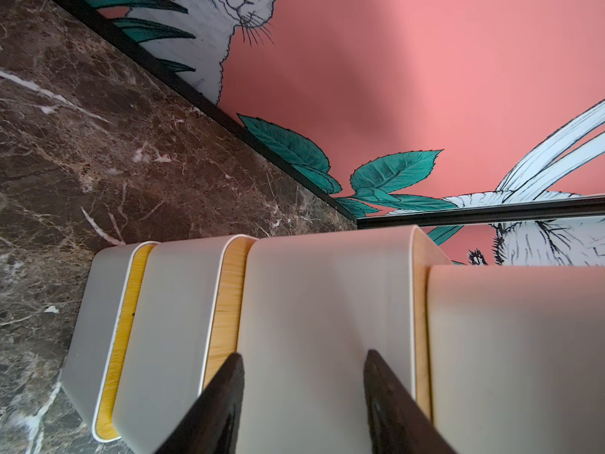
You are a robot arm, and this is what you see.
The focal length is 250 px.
> Check which of the point at x=187, y=418 and the point at x=455, y=156 is farther from the camera. Reply in plain English.
Comparing the point at x=455, y=156 and the point at x=187, y=418, the more distant object is the point at x=455, y=156.
> In this picture, how far from the camera is the point at x=184, y=307? Reply in plain English.
The camera is separated from the point at x=184, y=307 by 15 cm.
> Of the point at x=595, y=388 and the point at x=90, y=173, which lies nearer to the camera? Reply in plain English.
Of the point at x=595, y=388 and the point at x=90, y=173, the lower depth value goes to the point at x=595, y=388.
> Which has the lower depth value, the point at x=464, y=294 or the point at x=27, y=291? Reply in plain English.
Checking the point at x=464, y=294 against the point at x=27, y=291, the one with less depth is the point at x=464, y=294.
> How far is the point at x=184, y=307 to the point at x=90, y=173? Reply in plain English.
The distance from the point at x=184, y=307 to the point at x=90, y=173 is 19 cm.
